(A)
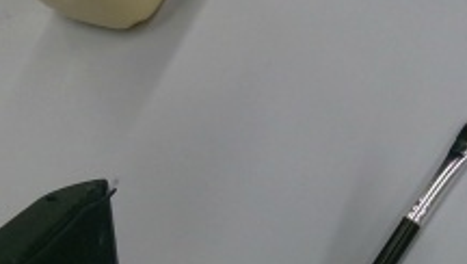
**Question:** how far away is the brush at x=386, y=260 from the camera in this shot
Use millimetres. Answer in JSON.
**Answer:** {"estimate_mm": 168}

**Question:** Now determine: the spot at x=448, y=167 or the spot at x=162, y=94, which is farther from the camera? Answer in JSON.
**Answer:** {"estimate": "spot at x=162, y=94"}

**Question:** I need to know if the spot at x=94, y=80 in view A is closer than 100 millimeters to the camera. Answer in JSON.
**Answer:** {"estimate": false}

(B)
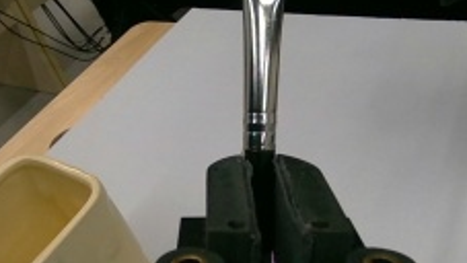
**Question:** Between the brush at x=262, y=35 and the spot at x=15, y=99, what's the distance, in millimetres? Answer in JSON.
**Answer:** {"estimate_mm": 1942}

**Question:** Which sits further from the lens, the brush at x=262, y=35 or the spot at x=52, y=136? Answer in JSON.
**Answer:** {"estimate": "spot at x=52, y=136"}

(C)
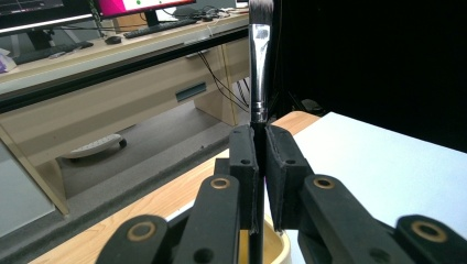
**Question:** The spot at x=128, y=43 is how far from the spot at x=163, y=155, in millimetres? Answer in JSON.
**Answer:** {"estimate_mm": 758}

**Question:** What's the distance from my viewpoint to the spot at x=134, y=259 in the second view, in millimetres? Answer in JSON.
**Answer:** {"estimate_mm": 258}

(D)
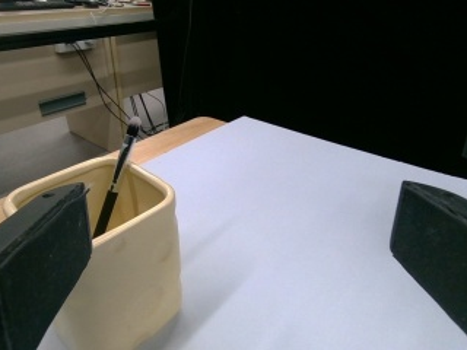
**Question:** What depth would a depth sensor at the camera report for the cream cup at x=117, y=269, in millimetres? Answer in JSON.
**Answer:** {"estimate_mm": 163}

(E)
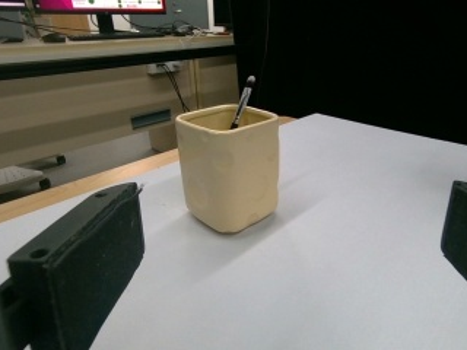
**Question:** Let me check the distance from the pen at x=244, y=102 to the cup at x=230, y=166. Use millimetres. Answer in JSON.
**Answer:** {"estimate_mm": 94}

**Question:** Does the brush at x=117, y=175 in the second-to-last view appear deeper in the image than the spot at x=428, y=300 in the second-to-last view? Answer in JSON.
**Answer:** {"estimate": false}

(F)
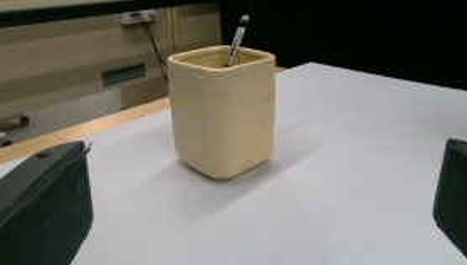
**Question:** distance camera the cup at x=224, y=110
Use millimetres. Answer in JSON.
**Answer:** {"estimate_mm": 308}

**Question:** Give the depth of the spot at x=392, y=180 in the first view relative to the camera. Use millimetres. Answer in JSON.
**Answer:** {"estimate_mm": 185}

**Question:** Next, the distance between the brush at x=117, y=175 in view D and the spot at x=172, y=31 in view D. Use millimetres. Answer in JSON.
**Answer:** {"estimate_mm": 1238}

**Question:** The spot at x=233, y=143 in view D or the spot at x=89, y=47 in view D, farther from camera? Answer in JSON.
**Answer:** {"estimate": "spot at x=89, y=47 in view D"}

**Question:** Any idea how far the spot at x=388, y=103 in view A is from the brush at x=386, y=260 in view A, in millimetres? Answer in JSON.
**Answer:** {"estimate_mm": 71}

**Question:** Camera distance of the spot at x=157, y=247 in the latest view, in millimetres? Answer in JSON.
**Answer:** {"estimate_mm": 266}

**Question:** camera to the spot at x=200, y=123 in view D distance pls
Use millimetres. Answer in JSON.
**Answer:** {"estimate_mm": 620}

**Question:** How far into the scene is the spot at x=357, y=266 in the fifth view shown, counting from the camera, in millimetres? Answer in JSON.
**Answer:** {"estimate_mm": 268}

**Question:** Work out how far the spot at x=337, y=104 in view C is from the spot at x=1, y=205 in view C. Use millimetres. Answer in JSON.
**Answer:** {"estimate_mm": 1779}

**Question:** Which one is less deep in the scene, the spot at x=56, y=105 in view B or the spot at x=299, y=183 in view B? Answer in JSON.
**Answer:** {"estimate": "spot at x=299, y=183 in view B"}

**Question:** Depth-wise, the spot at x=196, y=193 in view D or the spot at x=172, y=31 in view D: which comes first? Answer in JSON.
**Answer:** {"estimate": "spot at x=196, y=193 in view D"}

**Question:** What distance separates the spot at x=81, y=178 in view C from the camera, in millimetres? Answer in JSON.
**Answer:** {"estimate_mm": 1562}

